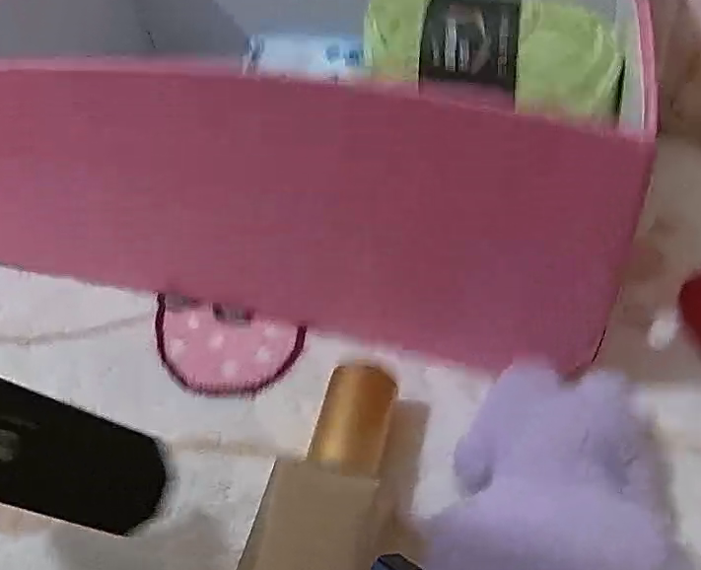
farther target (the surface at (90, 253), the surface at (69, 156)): The surface at (90, 253).
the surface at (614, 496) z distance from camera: 18.1cm.
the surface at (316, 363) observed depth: 26.1cm.
